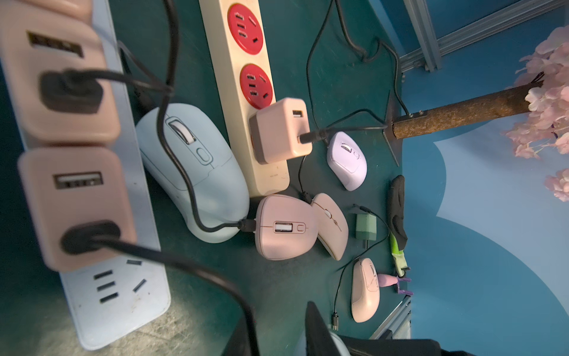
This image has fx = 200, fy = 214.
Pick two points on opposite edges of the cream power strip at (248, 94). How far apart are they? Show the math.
Real size ≈ 4.9 cm
Edge pixels: (221, 100), (273, 89)
Size in the image = √((273 − 221)² + (100 − 89)²) = 53 px
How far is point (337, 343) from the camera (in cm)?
16.9
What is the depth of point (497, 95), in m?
0.40
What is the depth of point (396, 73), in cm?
54.5
